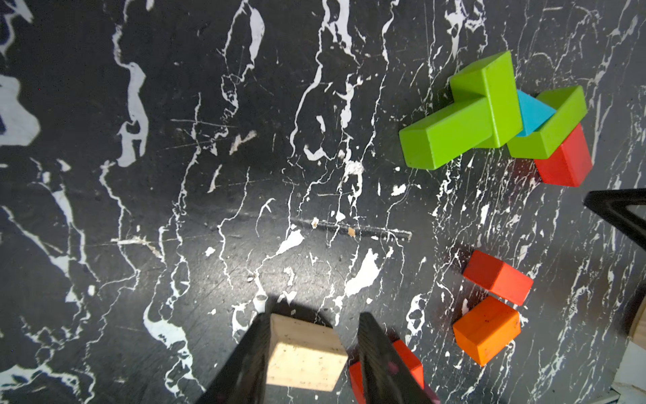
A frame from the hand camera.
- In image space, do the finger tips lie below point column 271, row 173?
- yes
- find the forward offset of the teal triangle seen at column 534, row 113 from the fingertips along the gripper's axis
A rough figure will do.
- 13 cm
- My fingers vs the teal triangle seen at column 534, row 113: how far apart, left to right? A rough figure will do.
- 18 cm right
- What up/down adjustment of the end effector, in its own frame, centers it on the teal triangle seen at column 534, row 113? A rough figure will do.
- 6 cm up
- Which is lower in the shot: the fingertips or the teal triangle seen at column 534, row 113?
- the fingertips
